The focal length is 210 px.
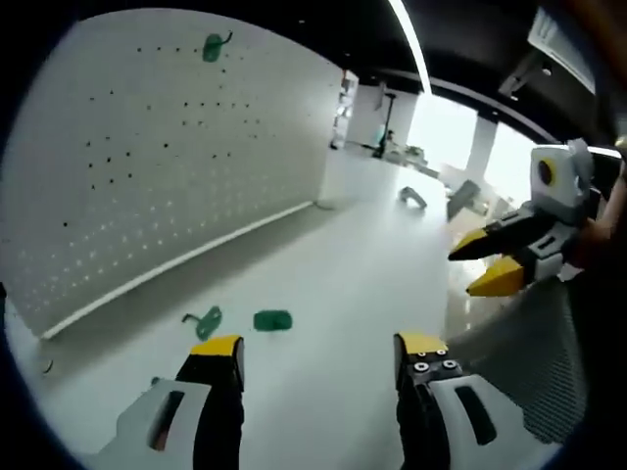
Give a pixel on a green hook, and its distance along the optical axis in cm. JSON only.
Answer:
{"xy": [205, 321], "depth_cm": 19.0}

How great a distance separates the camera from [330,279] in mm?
311

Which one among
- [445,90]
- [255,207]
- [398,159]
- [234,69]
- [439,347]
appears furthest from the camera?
[445,90]

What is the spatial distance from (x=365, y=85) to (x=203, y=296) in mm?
5786

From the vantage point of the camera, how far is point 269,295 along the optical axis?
0.264m

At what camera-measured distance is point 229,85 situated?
0.705ft

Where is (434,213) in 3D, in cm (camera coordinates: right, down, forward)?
(44.8, -9.6, 69.5)

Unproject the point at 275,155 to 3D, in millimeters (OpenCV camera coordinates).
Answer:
(-76, -158, 365)

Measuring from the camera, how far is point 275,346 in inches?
7.93

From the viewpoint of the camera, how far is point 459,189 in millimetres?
932

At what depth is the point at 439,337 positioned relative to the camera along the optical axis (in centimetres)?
23.1

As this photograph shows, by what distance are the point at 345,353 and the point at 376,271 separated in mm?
172

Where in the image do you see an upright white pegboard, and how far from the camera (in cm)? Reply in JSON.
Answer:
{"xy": [147, 166], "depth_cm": 17.9}

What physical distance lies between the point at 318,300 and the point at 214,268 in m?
0.161

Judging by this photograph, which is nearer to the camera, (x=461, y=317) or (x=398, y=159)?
(x=461, y=317)

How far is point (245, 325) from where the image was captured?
21.6 cm

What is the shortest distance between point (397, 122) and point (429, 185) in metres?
4.440

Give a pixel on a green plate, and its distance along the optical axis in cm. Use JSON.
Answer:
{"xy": [272, 320], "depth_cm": 21.9}

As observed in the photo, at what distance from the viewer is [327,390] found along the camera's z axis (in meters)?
0.165

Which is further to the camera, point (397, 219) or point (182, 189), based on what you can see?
point (397, 219)
